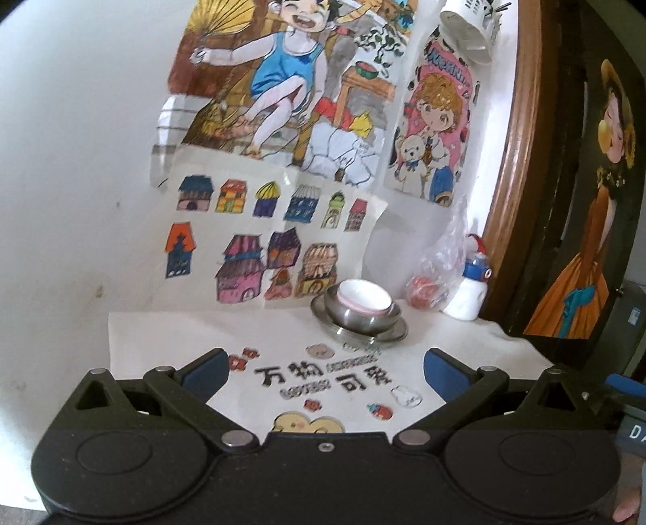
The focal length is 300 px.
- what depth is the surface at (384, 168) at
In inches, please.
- Around 20 in
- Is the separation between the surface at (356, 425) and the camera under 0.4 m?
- Yes
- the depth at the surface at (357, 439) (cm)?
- Around 6 cm
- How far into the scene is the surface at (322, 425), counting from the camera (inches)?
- Around 11 in
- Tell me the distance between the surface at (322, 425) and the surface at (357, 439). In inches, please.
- Around 10 in
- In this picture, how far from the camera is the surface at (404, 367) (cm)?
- Around 42 cm
